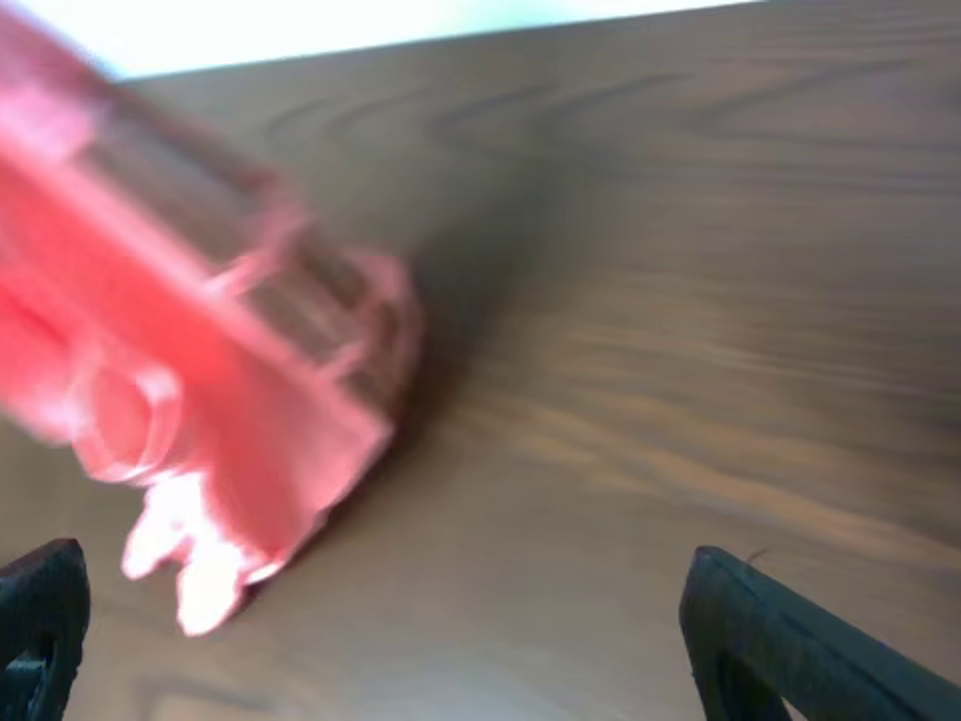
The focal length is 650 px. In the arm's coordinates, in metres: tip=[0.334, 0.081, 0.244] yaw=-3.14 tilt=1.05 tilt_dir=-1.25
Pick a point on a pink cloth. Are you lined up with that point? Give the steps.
Pink cloth: pixel (25, 227)
Where the gripper would land if lowered straight down: (657, 696)
Error right in the image ≈ -0.161 m
Error up in the image ≈ 0.146 m
Image right, in the arm's axes = (cos(yaw), sin(yaw)) = (cos(-3.14), sin(-3.14)) = (-1.000, -0.002)
Image up, in the arm's axes = (-sin(yaw), cos(yaw)) = (0.002, -1.000)
Move = error right × image right + error up × image up = -0.161 × (-1.000, -0.002) + 0.146 × (0.002, -1.000) = (0.161, -0.146) m
New position = tip + move = (0.334, 0.081) + (0.161, -0.146) = (0.495, -0.065) m
Distance to move = √(0.161² + (-0.146)²) = 0.217 m
Lined up (within 0.02 m)? 0.217 ≥ 0.02, so no
